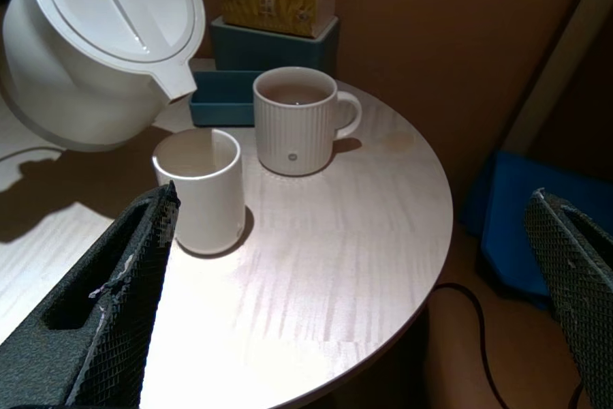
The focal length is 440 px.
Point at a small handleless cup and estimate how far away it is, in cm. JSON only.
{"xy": [199, 187], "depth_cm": 37.1}
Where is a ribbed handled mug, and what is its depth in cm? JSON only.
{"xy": [299, 118], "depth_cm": 48.1}
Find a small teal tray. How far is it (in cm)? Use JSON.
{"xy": [223, 97], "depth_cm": 62.4}
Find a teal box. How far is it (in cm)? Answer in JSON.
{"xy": [270, 43], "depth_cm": 61.4}
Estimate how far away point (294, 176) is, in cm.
52.3
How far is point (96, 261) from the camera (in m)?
0.086
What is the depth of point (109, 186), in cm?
49.2
